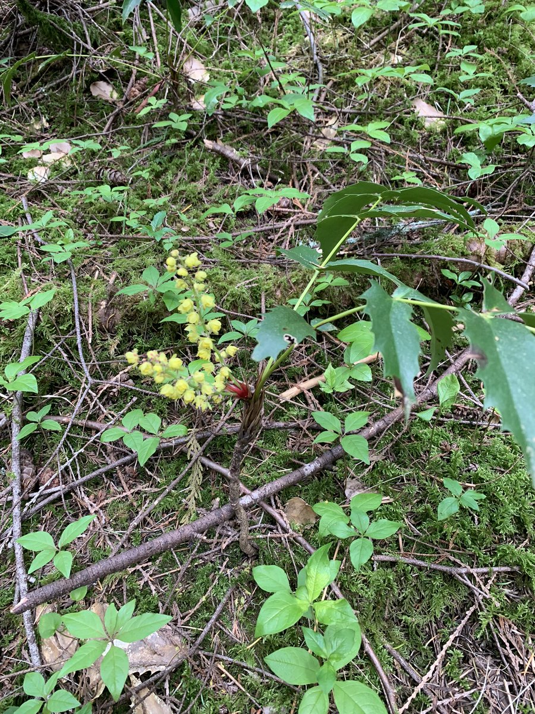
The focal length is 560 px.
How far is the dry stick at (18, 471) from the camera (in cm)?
39.3
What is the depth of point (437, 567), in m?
0.368
